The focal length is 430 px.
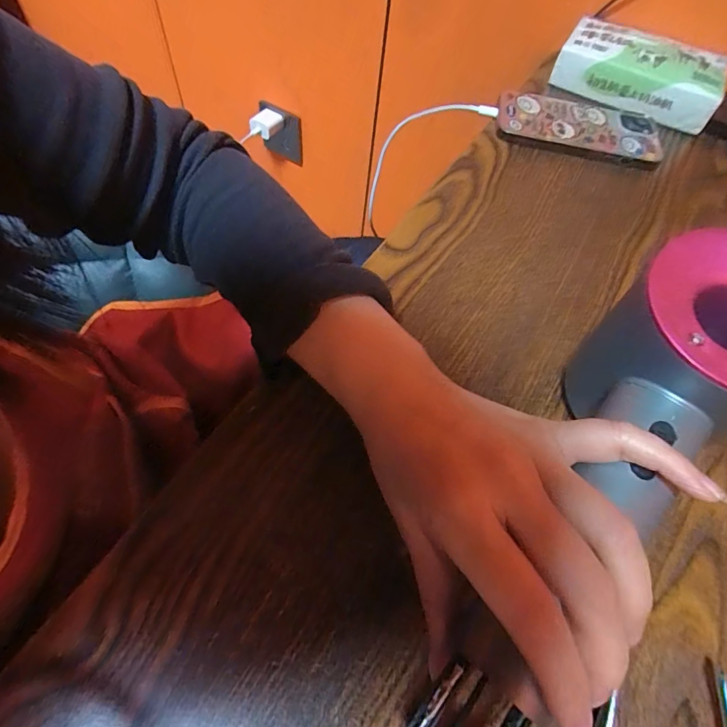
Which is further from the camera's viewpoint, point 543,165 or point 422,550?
point 543,165

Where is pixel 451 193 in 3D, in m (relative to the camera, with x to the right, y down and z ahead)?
(0.067, -0.130, 0.329)

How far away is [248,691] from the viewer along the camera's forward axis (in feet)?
0.568

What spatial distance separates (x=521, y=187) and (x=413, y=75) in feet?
1.184

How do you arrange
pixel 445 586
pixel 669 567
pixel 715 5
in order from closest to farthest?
pixel 445 586 → pixel 669 567 → pixel 715 5

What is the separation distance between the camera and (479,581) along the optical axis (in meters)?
0.133

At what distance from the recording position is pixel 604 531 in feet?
0.440

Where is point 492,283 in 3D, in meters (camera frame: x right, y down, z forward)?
(0.087, -0.054, 0.292)

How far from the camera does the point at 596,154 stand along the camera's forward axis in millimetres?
360

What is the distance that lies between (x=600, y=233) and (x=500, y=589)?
0.287 m

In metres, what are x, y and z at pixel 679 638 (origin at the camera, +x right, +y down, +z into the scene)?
(0.142, 0.123, 0.193)

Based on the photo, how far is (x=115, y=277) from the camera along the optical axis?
0.536 meters

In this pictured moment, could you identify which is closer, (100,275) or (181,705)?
(181,705)

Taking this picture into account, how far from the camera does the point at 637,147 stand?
36.1 centimetres

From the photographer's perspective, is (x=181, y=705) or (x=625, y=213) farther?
(x=625, y=213)

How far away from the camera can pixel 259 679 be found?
175 mm

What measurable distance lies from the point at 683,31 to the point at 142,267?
25.44 inches

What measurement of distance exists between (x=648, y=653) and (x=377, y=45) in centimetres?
69.1

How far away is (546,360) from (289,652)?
0.205 m

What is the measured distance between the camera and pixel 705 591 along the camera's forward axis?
8.02 inches

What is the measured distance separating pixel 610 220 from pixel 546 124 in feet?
0.350

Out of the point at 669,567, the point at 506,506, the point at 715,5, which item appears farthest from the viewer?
the point at 715,5

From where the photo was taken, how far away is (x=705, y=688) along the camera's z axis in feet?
0.602
